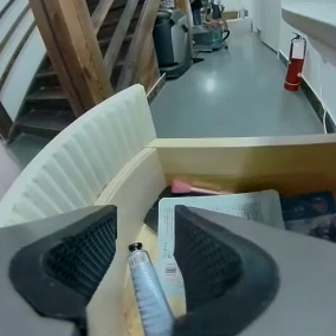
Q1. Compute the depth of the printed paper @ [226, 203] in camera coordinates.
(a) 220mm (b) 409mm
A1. a

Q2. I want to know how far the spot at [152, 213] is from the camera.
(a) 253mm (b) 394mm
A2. a

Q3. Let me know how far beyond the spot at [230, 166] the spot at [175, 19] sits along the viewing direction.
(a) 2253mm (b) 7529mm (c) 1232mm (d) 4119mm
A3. c

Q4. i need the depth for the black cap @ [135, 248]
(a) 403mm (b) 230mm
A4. b

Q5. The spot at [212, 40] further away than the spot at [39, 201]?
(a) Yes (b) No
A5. a

